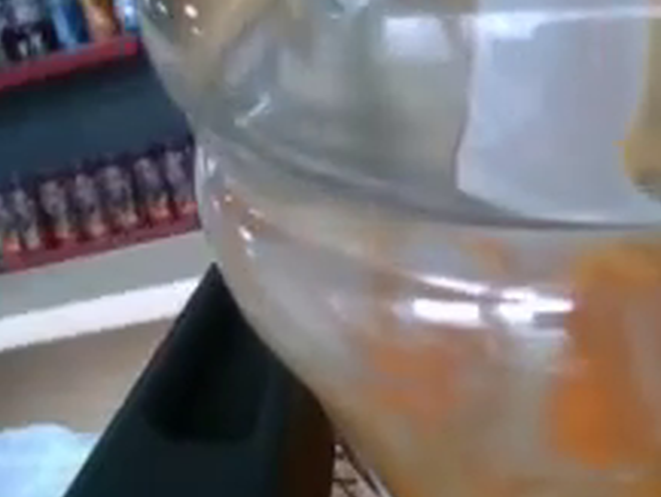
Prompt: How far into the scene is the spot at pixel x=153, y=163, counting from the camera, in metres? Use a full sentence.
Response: In camera coordinates, the spot at pixel x=153, y=163 has a depth of 2.305 metres.

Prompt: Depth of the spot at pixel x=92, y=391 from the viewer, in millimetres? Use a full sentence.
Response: Along the camera's viewing axis, the spot at pixel x=92, y=391 is 689 millimetres out.

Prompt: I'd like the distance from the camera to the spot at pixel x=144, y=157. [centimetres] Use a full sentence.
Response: The camera sees the spot at pixel x=144, y=157 at a depth of 233.2 centimetres.

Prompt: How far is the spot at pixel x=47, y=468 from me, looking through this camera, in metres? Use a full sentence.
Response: The spot at pixel x=47, y=468 is at a depth of 0.506 metres.

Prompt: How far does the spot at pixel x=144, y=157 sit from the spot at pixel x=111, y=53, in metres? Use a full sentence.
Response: In the real scene, the spot at pixel x=111, y=53 and the spot at pixel x=144, y=157 are separated by 0.241 metres, point to point.

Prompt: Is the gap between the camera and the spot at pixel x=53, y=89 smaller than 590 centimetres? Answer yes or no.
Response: yes

